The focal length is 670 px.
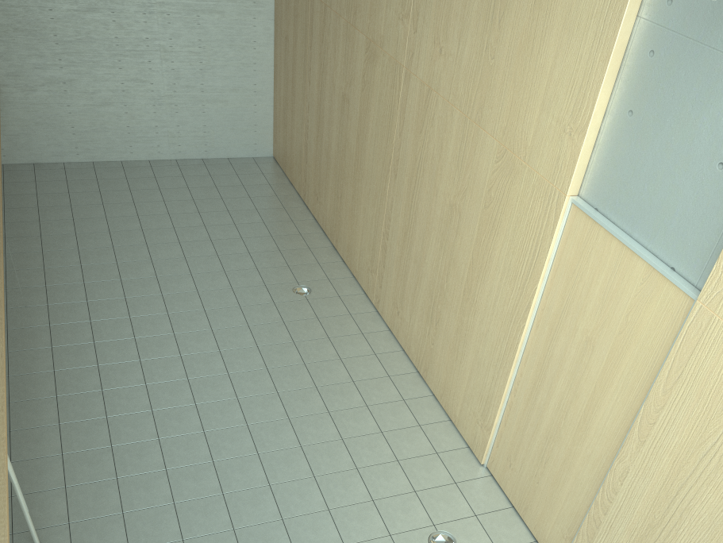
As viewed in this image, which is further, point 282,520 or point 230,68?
point 230,68

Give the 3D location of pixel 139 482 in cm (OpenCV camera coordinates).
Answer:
(-150, 138, 436)

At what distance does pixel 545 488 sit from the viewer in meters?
4.12

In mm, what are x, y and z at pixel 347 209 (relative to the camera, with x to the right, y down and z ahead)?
(-139, -573, 7105)

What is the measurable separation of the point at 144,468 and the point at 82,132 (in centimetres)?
532

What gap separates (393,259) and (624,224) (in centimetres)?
277

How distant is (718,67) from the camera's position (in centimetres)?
306

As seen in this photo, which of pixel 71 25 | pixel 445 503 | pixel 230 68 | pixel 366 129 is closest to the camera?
pixel 445 503

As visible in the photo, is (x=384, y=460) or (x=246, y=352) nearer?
(x=384, y=460)

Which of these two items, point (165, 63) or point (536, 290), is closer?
point (536, 290)

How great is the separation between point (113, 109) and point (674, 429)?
747 cm

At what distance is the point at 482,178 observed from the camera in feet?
15.3

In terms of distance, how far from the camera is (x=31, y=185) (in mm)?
8079

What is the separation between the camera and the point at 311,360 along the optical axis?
19.0ft

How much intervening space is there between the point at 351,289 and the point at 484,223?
7.96 ft

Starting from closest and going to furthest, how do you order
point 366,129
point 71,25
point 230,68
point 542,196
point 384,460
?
point 542,196 → point 384,460 → point 366,129 → point 71,25 → point 230,68

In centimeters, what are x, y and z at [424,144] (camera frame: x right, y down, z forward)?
(46, -89, 544)

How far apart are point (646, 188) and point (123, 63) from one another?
6703 millimetres

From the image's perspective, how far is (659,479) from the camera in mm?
3175

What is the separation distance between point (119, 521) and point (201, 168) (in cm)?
567

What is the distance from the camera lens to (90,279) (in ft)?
21.4

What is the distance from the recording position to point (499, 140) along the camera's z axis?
447cm

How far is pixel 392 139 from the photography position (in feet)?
19.6
